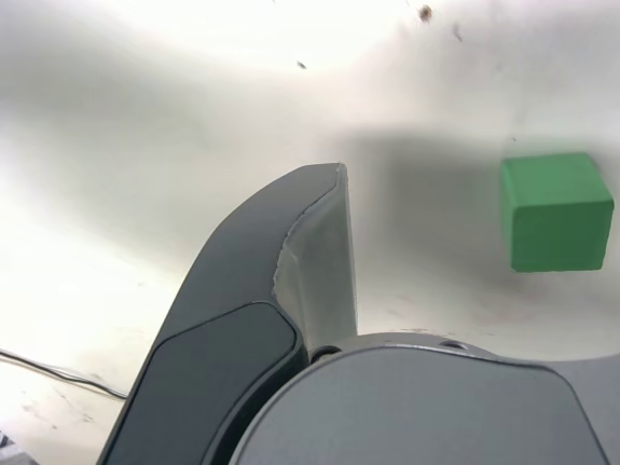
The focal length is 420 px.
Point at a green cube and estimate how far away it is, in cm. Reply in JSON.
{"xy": [556, 201], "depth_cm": 17.4}
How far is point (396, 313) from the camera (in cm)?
28.8
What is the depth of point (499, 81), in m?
0.187
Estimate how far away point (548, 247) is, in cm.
18.5
